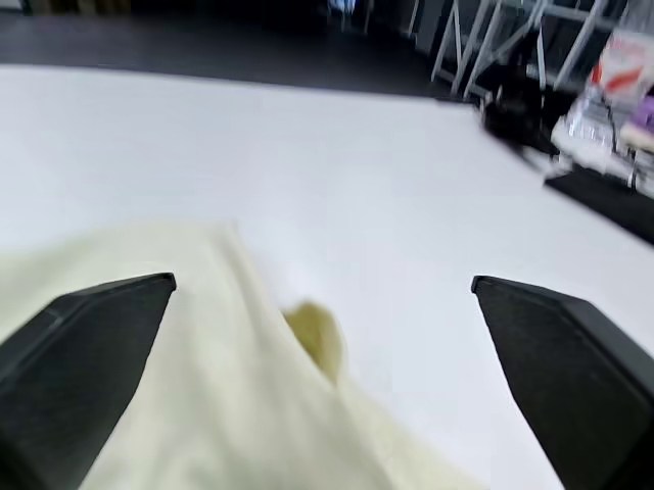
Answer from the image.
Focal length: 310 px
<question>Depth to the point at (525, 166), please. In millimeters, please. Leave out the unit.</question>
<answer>418</answer>
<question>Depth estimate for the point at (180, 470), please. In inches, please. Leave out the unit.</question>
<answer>4.6</answer>
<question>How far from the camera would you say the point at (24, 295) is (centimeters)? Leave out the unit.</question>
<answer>15.2</answer>
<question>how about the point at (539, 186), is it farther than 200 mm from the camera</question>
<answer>Yes</answer>
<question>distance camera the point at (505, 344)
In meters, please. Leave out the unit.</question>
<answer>0.084</answer>
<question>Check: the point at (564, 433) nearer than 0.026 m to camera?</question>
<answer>No</answer>
